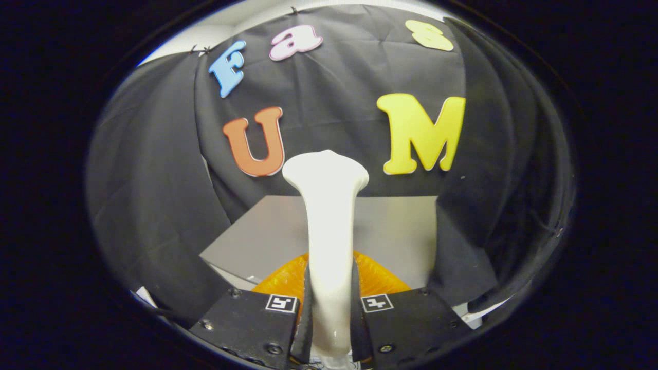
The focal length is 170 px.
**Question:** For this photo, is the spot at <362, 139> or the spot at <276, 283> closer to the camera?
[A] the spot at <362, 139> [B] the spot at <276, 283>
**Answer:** [B]

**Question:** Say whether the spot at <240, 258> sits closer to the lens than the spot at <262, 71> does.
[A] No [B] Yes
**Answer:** [B]

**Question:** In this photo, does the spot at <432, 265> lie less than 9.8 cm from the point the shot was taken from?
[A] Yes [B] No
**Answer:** [B]

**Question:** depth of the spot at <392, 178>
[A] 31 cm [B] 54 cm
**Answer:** [B]

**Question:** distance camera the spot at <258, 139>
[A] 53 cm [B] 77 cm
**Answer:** [A]

